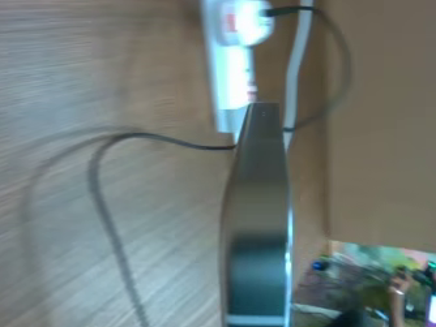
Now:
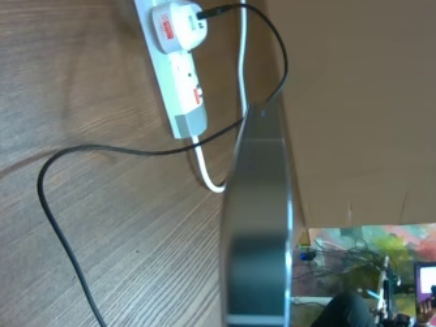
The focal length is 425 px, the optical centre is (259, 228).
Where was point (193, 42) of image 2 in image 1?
[255, 38]
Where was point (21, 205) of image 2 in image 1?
[67, 175]
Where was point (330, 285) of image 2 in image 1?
[339, 299]
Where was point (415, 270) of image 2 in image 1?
[427, 298]
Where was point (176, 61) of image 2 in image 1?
[233, 55]
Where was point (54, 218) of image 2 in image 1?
[95, 191]
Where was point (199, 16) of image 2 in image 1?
[267, 13]
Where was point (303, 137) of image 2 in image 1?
[342, 148]
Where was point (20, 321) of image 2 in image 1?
[45, 290]
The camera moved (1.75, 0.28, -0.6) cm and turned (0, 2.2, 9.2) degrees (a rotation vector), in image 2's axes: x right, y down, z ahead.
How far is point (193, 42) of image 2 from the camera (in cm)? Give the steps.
Match in image 1: (255, 38)
Lens distortion: small
With the camera's turn undone = (255, 38) rotated by (0, -2.2, -9.2) degrees = (208, 42)
Parallax in x = 208 - 193 = 15 px
Pixels from centre = 208 - 259 = -51 px
Depth = (focal length * move right - pixels from centre * move ahead) / parallax = (425 * 1.75 - (-51) * (-0.6)) / 15 = (743.75 - 30.6) / 15 = 713.15 / 15 = 47.5 cm
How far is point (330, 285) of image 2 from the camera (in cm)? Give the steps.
Match in image 1: (339, 299)
Lens distortion: small
With the camera's turn undone = (339, 299) rotated by (0, -2.2, -9.2) degrees = (333, 286)
Parallax in x = 333 - 330 = 3 px, too small to triangulate
Depth ≈ 285.9 cm
